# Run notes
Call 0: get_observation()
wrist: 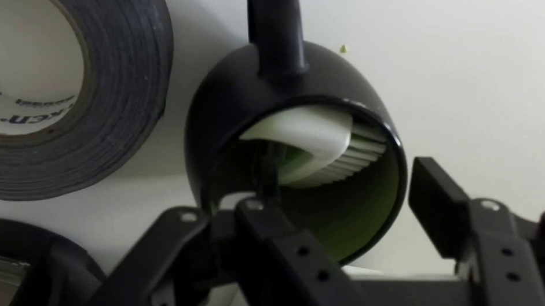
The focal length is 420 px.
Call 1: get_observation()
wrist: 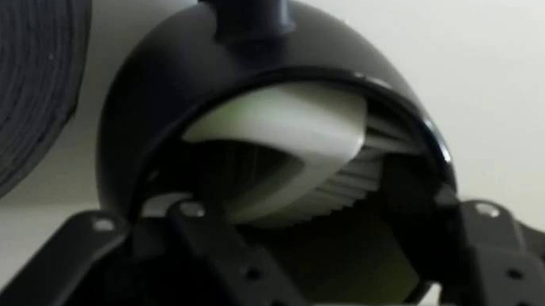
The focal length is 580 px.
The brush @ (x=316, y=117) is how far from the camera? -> 15.4 cm
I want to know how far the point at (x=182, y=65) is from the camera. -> 15.3 cm
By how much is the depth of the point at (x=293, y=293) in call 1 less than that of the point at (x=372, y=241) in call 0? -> 10.3 cm
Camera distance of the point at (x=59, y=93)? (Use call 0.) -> 24.9 cm
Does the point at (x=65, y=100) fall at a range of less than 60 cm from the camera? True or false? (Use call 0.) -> True
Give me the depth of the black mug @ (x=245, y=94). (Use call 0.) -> 17.3 cm
